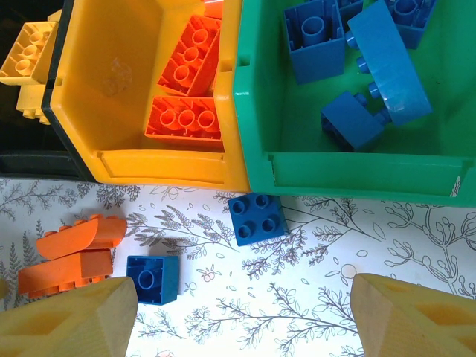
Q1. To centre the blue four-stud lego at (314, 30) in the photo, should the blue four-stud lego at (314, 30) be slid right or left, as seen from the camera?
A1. left

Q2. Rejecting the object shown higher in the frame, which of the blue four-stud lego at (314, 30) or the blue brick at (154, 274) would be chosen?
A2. the blue brick

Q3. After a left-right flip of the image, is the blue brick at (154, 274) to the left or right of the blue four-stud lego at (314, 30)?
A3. right

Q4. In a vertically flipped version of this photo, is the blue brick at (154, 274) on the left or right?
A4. left

